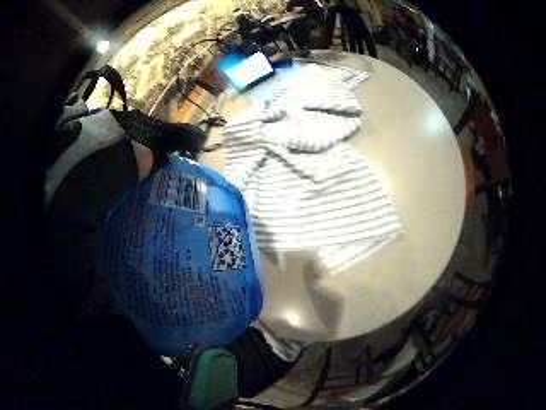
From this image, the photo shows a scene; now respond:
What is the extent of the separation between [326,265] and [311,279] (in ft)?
0.099

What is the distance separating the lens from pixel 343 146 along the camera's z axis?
0.165 meters

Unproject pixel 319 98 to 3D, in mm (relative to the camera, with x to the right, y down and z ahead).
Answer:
(75, -175, 184)

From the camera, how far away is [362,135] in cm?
16.3

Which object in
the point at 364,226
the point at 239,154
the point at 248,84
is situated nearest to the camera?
the point at 364,226

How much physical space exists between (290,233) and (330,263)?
6.8 centimetres

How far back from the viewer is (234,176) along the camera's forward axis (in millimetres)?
206

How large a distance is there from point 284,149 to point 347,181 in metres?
0.100

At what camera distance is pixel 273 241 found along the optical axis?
184 millimetres

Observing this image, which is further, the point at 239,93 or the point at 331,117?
the point at 239,93

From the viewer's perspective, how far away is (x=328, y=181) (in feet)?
0.518

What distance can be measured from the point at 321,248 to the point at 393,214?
104mm

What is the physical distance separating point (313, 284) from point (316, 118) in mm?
254

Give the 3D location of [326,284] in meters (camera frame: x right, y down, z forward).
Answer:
(0.068, 0.119, 0.148)

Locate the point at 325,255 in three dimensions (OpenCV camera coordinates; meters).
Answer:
(0.063, 0.077, 0.156)

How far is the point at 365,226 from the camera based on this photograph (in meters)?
0.138

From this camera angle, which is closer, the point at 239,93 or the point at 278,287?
the point at 278,287

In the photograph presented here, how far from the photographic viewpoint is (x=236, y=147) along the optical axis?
209mm

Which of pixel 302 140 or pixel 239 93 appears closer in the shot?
pixel 302 140

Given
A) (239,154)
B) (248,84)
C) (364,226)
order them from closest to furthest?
(364,226)
(239,154)
(248,84)

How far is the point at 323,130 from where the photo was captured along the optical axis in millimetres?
174

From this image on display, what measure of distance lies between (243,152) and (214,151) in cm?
15.3

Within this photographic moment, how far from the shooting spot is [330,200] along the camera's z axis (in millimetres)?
162
